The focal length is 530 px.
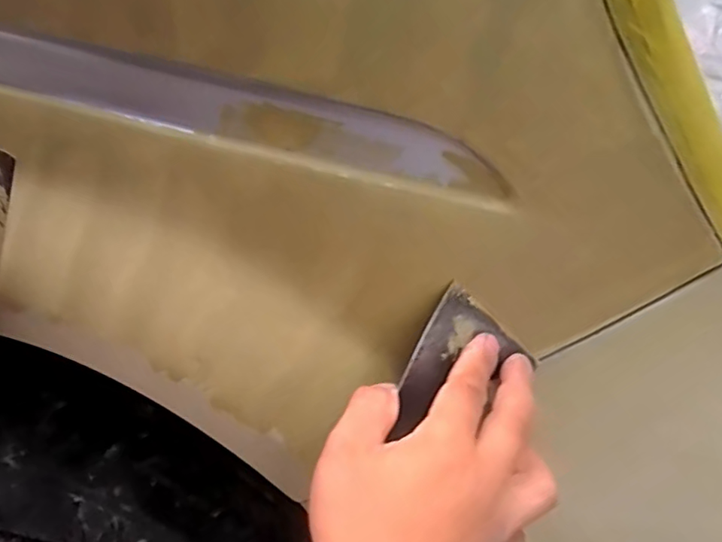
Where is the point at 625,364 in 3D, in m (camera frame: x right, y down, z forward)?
(0.147, 0.051, 0.338)

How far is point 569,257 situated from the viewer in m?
0.309

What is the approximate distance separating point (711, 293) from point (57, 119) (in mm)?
379

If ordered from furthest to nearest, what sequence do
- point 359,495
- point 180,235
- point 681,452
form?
point 681,452
point 180,235
point 359,495

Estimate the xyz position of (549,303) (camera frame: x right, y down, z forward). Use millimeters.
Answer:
(102, 16, 321)

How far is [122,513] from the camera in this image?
40.0 centimetres

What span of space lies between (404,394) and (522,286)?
0.089 m

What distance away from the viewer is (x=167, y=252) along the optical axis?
30.4 cm

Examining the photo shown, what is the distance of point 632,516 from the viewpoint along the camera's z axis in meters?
0.382

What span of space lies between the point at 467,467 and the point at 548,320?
0.106 m

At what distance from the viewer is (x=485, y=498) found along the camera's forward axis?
0.846 ft

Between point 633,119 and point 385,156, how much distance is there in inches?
4.71

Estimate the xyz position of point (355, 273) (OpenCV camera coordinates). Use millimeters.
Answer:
(-5, 0, 312)

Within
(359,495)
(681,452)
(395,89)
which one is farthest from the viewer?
(681,452)

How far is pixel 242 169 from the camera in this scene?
0.291 m

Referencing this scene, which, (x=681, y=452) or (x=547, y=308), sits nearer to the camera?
(x=547, y=308)

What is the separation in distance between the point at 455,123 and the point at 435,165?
0.080 ft

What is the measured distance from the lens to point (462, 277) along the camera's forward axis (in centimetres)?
31.4

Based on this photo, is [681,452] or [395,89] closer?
[395,89]

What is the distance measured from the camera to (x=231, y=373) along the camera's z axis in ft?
1.054

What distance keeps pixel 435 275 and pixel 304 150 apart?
0.102 metres

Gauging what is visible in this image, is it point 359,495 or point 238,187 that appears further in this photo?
point 238,187

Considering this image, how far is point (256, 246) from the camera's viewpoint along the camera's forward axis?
1.000 feet
